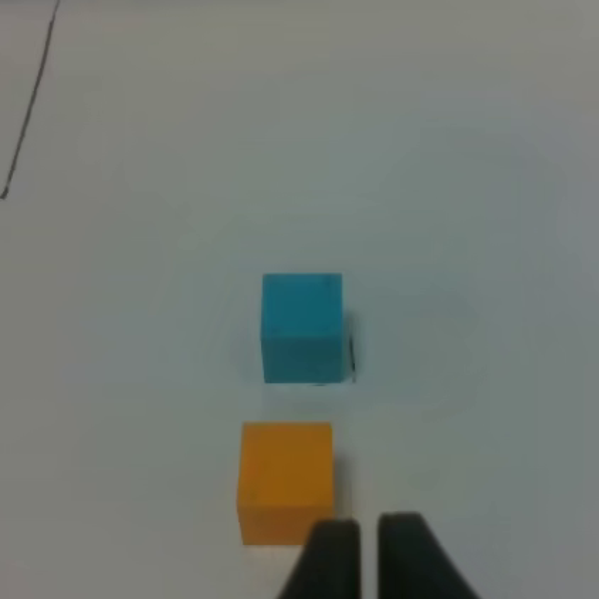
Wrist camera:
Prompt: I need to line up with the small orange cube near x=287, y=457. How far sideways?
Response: left 15 mm

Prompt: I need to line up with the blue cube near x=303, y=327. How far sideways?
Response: left 8 mm

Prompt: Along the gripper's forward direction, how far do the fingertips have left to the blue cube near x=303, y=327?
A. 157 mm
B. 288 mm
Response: B.

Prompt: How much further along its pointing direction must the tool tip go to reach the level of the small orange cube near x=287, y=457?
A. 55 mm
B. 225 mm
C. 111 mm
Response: B.

